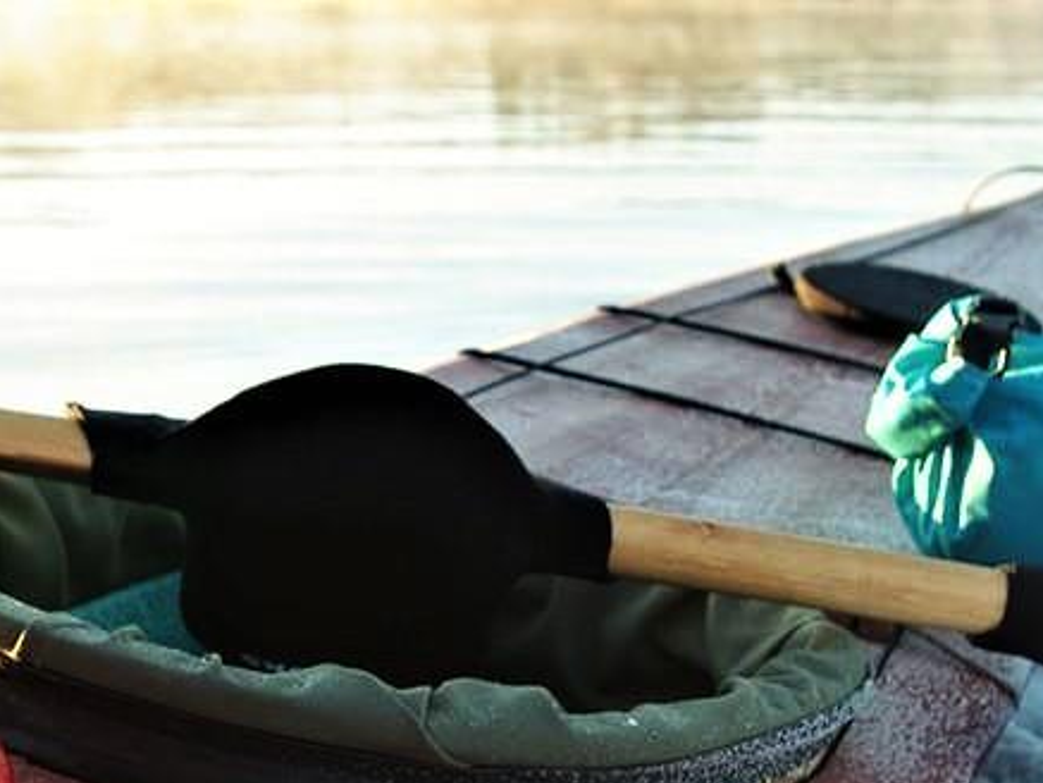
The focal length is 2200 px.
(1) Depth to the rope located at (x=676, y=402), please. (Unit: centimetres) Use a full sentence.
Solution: The range from the camera to the rope located at (x=676, y=402) is 221 cm.
